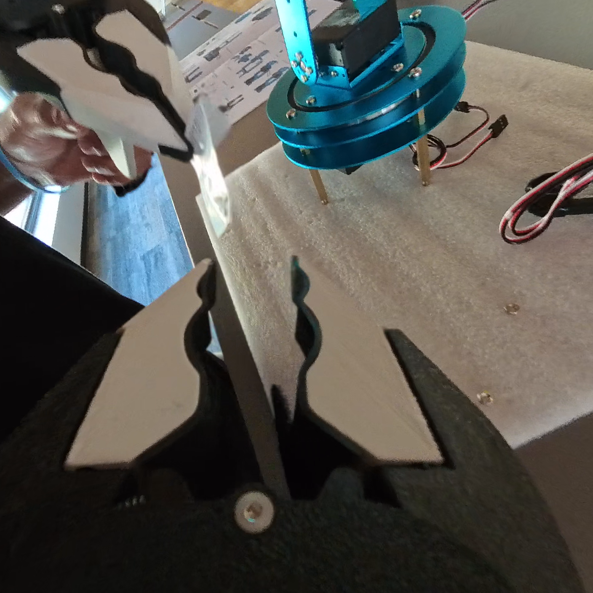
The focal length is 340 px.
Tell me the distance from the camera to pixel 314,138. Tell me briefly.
The camera sees pixel 314,138 at a depth of 208 millimeters.

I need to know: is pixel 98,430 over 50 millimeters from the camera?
yes

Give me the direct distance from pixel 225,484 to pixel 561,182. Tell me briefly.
Pixel 225,484 and pixel 561,182 sit about 217 millimeters from each other.

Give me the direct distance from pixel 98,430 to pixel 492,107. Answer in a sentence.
The actual distance between pixel 98,430 and pixel 492,107 is close to 309 millimeters.

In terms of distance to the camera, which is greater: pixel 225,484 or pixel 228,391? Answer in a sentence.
Checking pixel 225,484 against pixel 228,391, the farther from the camera turns out to be pixel 228,391.

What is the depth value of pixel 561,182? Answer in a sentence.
From the look of it, pixel 561,182 is 168 millimeters from the camera.

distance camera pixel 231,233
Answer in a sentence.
The estimated depth of pixel 231,233 from the camera is 291 millimeters.

